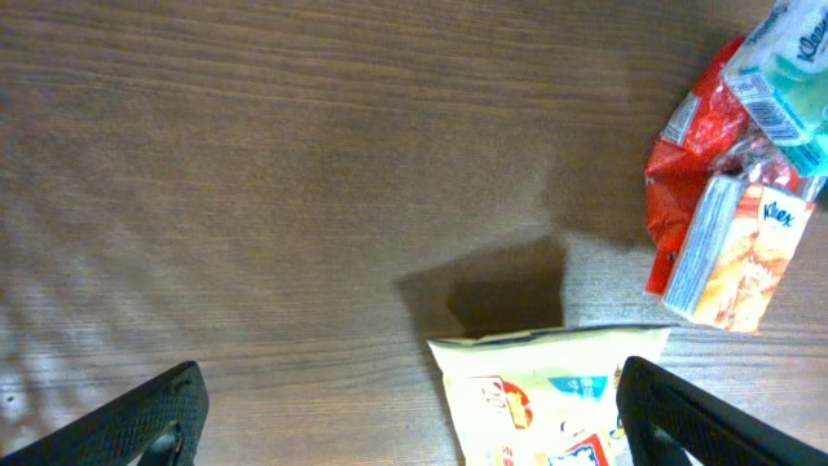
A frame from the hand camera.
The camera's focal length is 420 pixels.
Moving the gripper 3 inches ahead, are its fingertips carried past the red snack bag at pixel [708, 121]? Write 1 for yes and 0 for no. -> 0
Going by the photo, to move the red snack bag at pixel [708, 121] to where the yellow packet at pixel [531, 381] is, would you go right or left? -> left
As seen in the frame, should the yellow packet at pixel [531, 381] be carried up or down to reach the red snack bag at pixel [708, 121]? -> up
